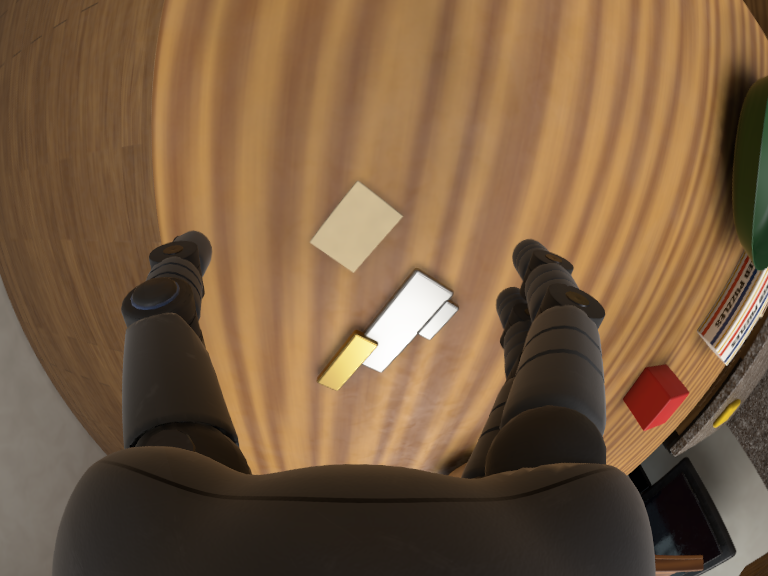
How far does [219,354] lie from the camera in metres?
0.328

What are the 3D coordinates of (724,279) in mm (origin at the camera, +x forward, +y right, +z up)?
(329, 673, 17)

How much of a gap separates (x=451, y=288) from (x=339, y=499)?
11.10 inches

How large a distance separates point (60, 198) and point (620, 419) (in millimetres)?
2554

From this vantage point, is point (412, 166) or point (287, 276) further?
point (287, 276)

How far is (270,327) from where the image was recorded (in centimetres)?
31.1

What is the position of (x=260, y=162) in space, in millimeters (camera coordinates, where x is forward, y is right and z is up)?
(227, -104, 105)

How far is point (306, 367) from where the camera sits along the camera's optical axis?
0.343 metres

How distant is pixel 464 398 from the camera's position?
389 mm

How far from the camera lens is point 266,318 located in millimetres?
305

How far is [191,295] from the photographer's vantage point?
87 millimetres

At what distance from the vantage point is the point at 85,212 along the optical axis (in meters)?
1.042

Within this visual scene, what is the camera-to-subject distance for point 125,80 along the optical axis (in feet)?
2.538

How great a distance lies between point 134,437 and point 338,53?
0.845ft

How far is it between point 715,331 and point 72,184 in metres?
2.493

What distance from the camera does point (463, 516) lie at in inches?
1.03

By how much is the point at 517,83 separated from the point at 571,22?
0.098 meters

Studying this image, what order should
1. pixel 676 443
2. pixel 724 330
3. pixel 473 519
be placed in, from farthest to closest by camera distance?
pixel 676 443
pixel 724 330
pixel 473 519

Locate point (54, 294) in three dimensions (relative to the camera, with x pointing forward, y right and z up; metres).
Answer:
(1.256, -2.354, -0.046)

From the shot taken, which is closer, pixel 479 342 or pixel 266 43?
pixel 266 43

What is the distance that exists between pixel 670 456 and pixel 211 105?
3.822 m

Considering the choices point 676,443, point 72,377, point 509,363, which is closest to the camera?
point 509,363

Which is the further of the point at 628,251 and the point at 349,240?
the point at 628,251
